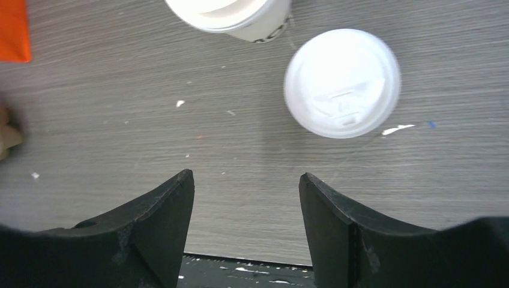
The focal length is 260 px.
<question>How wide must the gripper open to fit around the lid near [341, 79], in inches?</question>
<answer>Roughly 4 in.</answer>
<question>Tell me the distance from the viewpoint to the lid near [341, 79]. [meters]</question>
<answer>Estimated at 0.23 m.</answer>
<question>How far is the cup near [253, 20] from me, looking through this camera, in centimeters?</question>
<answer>The depth is 17 cm.</answer>
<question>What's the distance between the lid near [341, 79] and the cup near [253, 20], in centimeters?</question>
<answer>Best guess: 10 cm.</answer>
